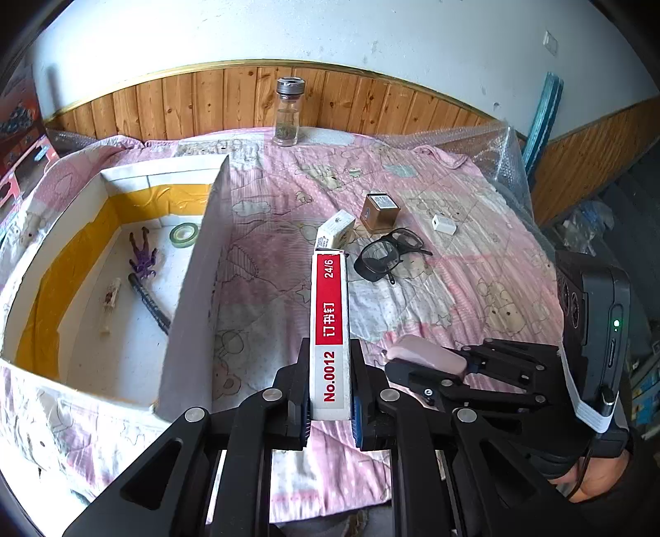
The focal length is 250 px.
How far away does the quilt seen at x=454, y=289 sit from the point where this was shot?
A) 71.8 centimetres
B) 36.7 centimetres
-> B) 36.7 centimetres
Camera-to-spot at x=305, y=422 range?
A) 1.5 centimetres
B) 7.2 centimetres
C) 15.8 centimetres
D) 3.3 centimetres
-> B) 7.2 centimetres
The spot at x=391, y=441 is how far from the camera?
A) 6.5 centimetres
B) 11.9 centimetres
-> A) 6.5 centimetres
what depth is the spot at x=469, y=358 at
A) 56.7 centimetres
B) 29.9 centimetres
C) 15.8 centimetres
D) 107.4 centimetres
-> C) 15.8 centimetres
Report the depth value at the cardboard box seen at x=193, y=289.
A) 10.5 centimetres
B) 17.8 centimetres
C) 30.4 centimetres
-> B) 17.8 centimetres
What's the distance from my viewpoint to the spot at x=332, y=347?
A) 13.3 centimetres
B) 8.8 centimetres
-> B) 8.8 centimetres
